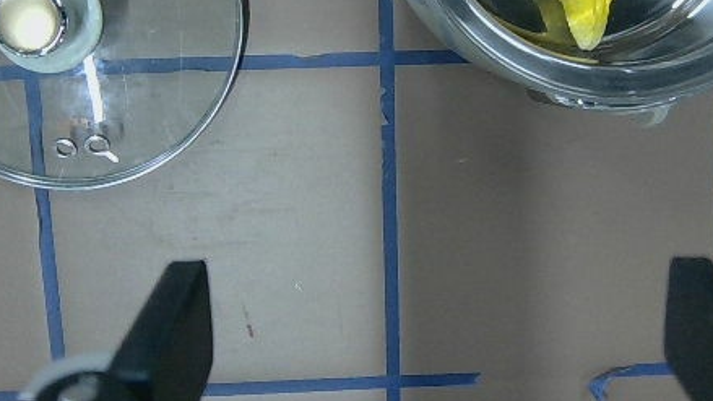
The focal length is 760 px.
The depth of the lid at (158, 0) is 504 mm.
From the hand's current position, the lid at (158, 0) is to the left.
